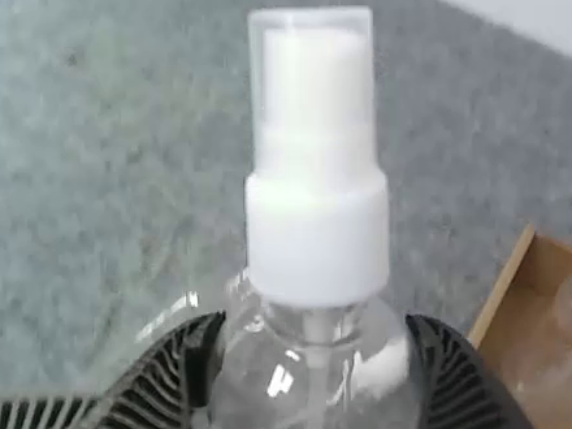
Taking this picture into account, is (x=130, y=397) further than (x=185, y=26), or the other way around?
(x=185, y=26)

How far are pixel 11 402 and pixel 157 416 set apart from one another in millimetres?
80

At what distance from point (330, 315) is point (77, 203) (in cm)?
34.9

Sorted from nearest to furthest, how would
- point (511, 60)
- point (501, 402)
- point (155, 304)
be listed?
point (501, 402)
point (155, 304)
point (511, 60)

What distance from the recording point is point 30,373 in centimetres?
34.2

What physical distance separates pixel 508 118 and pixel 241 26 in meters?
0.246

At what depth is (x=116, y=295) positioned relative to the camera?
0.365m

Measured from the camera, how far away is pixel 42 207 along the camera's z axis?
0.416 metres

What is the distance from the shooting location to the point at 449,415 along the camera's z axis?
3.75 inches

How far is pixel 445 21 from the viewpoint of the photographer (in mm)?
534

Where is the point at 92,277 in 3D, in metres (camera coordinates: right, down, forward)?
(-0.120, 0.040, 0.381)

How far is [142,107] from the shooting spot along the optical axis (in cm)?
47.7

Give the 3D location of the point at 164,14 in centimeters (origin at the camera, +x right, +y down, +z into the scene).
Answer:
(-10.8, -17.8, 53.6)

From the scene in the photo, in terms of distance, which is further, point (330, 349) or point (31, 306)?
point (31, 306)

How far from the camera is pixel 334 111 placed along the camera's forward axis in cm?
9.8

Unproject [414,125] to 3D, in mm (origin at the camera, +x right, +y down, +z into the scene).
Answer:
(104, -73, 470)

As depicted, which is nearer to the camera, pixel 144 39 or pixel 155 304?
pixel 155 304

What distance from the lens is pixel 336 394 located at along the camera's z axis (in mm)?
111

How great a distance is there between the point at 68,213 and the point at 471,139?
30.6 centimetres

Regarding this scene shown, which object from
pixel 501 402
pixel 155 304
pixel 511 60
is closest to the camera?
pixel 501 402

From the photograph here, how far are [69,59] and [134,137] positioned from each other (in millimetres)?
99

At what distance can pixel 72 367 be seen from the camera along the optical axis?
1.135 feet

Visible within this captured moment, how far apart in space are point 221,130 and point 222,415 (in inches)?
14.15
